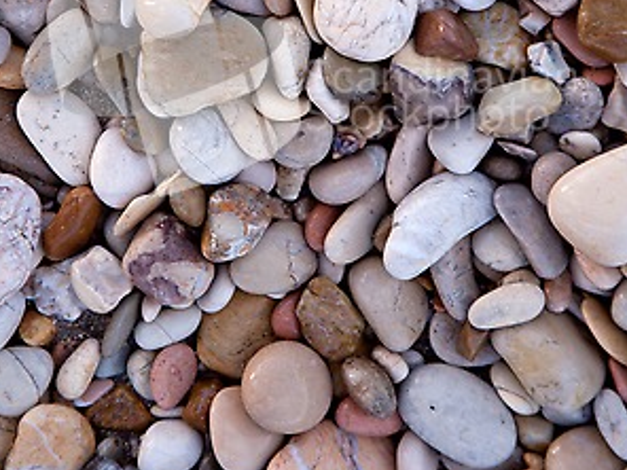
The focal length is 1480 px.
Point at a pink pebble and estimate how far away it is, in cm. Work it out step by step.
Pixel: (172, 375)
Edges: (162, 407), (183, 344)
Apparent size = √((183 - 162)² + (407 - 344)²) = 66 px
Actual size ≈ 2.5 cm
Depth = focal length × actual size / apparent size = 1480 × 2.5 / 66 = 56.1 cm
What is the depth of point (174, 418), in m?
0.56
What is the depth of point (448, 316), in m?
0.55
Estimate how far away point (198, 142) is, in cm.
54.3
